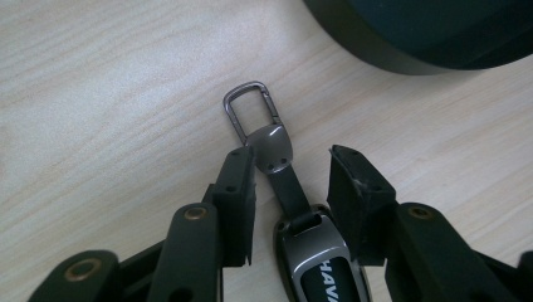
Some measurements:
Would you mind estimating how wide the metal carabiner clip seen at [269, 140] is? about 0.8 in
